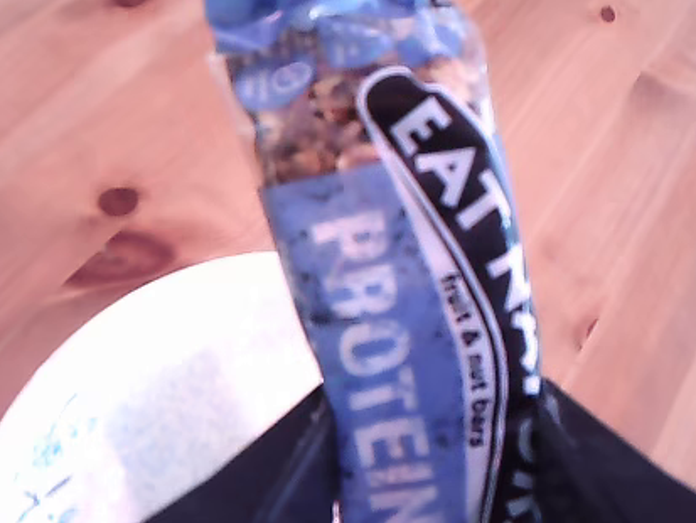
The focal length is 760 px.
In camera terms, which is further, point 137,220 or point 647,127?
point 647,127

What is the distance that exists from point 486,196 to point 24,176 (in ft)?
0.85

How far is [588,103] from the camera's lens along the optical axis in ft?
1.30

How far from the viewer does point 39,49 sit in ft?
1.13

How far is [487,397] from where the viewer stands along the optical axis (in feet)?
0.37

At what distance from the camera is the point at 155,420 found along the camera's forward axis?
28.0 cm

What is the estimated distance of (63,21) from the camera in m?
0.35

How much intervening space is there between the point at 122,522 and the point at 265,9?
0.21m

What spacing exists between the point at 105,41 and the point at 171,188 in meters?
0.08

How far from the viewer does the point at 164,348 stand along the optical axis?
0.28 meters

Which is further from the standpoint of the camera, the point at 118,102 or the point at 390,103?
the point at 118,102

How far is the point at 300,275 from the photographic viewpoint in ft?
0.38

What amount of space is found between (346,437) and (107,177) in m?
0.24

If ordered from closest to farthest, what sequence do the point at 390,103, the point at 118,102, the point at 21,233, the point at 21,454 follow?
the point at 390,103 < the point at 21,454 < the point at 21,233 < the point at 118,102

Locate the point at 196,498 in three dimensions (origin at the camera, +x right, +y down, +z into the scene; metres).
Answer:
(-0.018, 0.028, 0.094)

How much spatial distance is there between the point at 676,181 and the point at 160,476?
286 mm

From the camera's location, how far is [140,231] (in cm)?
32.0

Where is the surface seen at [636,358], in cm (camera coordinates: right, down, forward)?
(13.1, 4.4, 34.0)

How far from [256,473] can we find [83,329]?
0.18 meters

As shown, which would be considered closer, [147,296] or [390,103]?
[390,103]

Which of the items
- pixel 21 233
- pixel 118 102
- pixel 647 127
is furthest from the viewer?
pixel 647 127

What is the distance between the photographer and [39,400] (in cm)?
25.6

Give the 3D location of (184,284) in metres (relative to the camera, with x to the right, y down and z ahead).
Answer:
(-0.058, 0.008, 0.278)
